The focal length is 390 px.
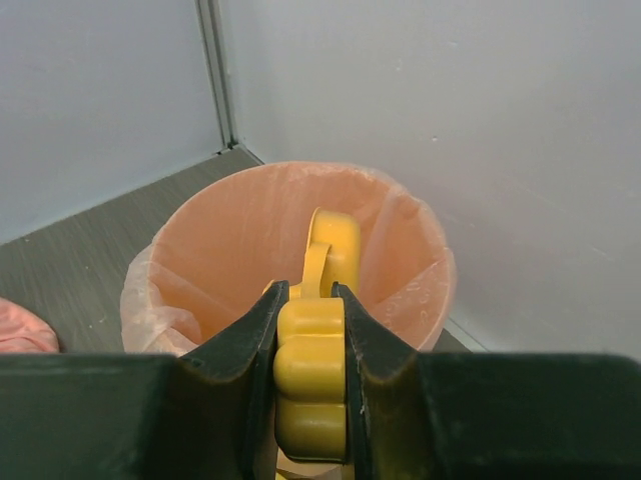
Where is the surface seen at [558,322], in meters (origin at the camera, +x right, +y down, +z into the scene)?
(0.264, 0.085, 0.423)

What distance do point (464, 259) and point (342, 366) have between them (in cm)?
43.3

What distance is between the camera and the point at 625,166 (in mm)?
307

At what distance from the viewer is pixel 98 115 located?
2.218ft

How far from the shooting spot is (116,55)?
0.639m

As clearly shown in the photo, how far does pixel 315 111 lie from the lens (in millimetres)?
592

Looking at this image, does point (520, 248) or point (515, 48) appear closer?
point (515, 48)

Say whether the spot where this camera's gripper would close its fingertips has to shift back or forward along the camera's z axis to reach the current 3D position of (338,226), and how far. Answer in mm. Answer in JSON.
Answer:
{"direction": "forward", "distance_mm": 72}

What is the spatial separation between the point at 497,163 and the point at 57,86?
0.649m

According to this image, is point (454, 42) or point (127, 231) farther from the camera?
point (127, 231)

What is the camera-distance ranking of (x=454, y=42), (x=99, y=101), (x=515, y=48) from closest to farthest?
(x=515, y=48), (x=454, y=42), (x=99, y=101)

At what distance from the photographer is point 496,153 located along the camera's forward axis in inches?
15.31

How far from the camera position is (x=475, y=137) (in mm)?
401

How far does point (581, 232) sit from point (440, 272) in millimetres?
165

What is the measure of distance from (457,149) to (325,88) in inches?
8.71

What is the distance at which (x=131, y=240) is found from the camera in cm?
64.9

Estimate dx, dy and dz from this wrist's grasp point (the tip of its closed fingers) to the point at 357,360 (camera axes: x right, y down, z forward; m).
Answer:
(0.011, 0.005, -0.071)

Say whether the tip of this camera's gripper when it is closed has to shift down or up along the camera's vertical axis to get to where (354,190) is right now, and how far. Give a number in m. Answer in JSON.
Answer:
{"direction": "up", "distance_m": 0.070}

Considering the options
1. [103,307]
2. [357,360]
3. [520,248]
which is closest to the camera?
[357,360]

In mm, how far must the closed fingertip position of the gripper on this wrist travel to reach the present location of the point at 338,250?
69

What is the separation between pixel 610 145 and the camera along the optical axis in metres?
0.308

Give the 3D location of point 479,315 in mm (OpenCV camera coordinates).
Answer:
(215, 93, 513)

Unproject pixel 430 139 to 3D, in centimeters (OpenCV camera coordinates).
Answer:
(13.1, -12.0, 44.6)

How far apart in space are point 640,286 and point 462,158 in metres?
0.199

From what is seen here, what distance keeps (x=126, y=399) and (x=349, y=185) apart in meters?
0.354

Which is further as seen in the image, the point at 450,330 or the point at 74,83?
the point at 74,83

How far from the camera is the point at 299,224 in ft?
1.304
